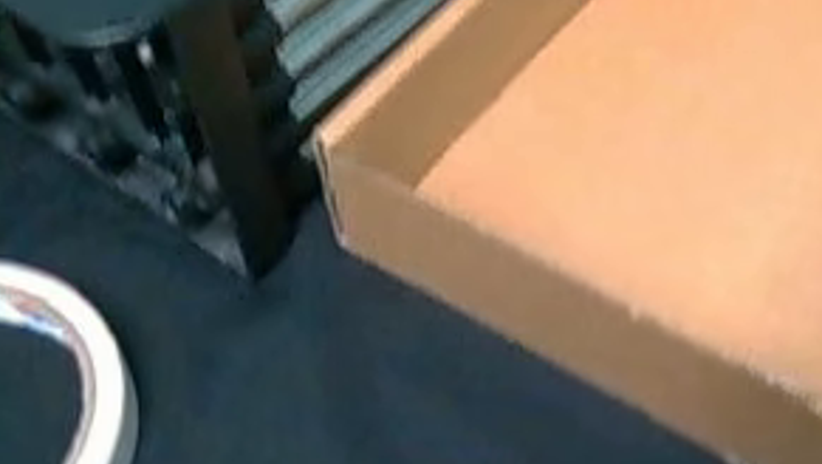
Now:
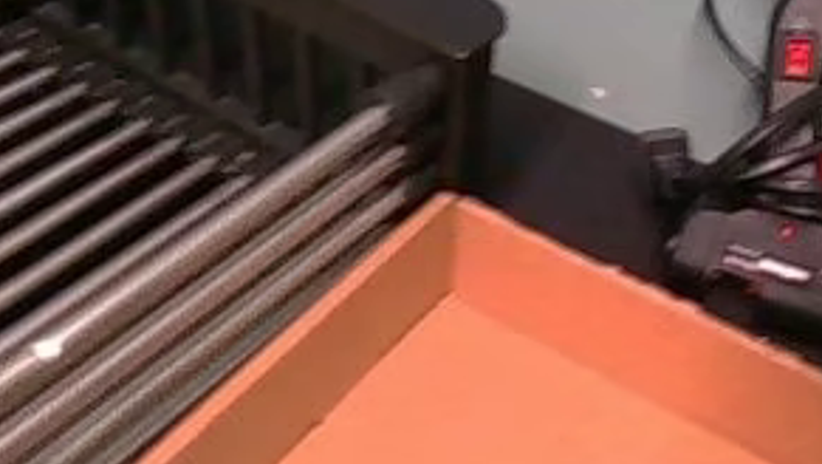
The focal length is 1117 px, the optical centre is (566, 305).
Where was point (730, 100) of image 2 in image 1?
out of view
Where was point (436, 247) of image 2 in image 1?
out of view
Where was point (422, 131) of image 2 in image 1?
out of view
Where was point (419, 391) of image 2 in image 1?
out of view
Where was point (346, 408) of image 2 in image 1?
out of view
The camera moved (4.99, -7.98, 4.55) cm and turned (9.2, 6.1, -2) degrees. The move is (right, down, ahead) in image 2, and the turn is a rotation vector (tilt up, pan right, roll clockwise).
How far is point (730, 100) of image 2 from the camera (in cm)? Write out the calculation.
In image 1: out of view, so can't triangulate
Depth ≈ 40.1 cm
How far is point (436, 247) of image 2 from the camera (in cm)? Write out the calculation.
In image 1: out of view, so can't triangulate
Depth ≈ 33.6 cm
